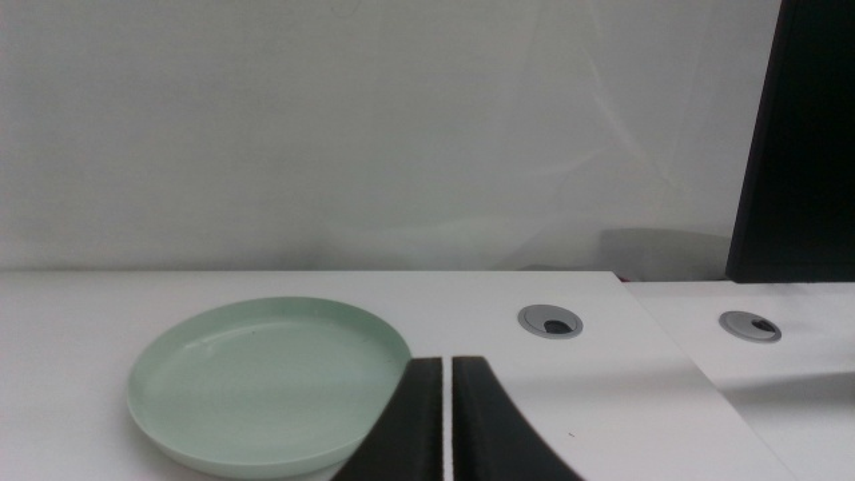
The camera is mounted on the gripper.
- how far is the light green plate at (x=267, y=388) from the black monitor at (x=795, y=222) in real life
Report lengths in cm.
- approximately 38.7 cm
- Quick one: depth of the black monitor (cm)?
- approximately 42.7 cm
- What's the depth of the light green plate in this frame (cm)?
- approximately 41.9 cm
